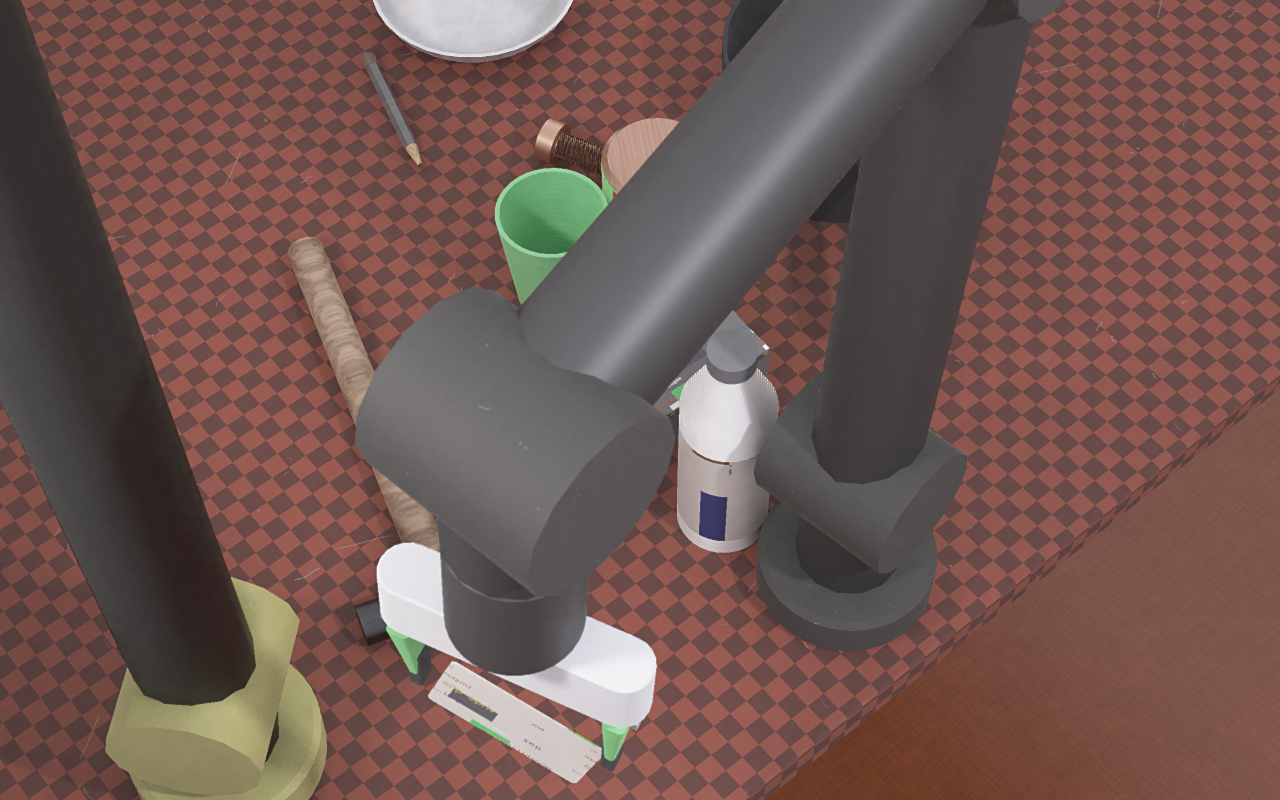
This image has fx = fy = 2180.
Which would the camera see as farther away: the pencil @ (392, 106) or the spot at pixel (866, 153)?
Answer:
pencil @ (392, 106)
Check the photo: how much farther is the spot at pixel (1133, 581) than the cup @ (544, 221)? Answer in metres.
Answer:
0.81
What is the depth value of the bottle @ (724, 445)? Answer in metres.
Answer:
1.29
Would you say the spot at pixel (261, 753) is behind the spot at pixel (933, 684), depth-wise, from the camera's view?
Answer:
No.
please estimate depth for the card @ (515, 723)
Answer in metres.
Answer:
1.07
